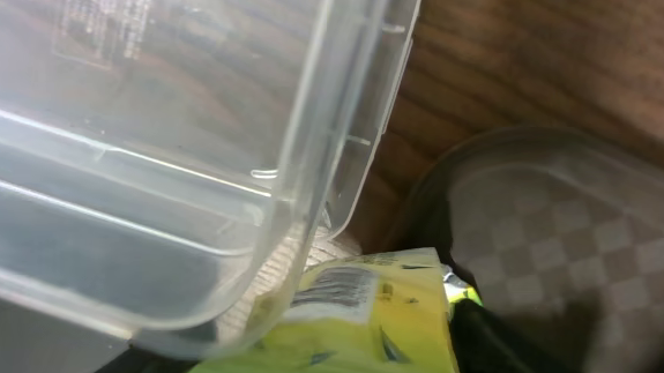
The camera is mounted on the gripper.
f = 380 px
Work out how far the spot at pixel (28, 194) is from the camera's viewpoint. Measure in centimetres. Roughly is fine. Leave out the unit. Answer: 18
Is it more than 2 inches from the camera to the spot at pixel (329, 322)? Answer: yes
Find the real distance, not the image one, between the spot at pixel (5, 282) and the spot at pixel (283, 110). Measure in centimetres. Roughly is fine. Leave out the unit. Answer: 11
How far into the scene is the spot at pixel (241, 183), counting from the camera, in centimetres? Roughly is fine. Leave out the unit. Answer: 17
